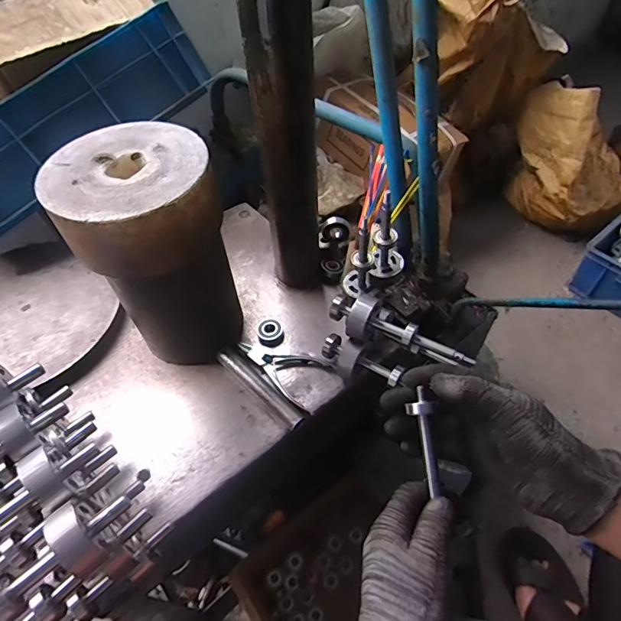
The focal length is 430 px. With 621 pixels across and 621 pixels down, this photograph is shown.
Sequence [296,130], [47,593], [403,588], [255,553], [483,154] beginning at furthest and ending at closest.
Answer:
[483,154], [255,553], [296,130], [47,593], [403,588]

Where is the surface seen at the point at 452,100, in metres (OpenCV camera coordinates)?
(0.386, -0.572, 1.171)

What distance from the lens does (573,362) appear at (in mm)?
1064

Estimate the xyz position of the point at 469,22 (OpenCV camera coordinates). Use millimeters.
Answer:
(333, -601, 898)

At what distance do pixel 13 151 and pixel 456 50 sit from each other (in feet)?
3.076

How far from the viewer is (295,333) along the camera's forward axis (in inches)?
22.51

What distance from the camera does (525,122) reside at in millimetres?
1152

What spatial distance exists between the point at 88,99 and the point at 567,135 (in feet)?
3.541

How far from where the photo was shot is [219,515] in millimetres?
794

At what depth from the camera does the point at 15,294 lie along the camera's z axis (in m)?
0.611

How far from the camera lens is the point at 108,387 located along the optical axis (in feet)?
1.750

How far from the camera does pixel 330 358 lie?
0.528 metres

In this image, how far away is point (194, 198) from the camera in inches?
14.44

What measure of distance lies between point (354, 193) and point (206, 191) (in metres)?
0.476

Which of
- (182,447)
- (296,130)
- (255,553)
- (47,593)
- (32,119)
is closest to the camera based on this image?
(47,593)

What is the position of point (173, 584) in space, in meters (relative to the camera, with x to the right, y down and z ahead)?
(-0.244, 0.488, 0.765)

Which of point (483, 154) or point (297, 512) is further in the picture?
point (483, 154)

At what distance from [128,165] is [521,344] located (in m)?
1.001

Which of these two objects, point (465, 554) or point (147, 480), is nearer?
point (465, 554)

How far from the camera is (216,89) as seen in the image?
0.809 m

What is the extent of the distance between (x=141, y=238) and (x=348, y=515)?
0.684m

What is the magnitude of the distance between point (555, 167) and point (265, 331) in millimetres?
1002

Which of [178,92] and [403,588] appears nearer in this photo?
[403,588]
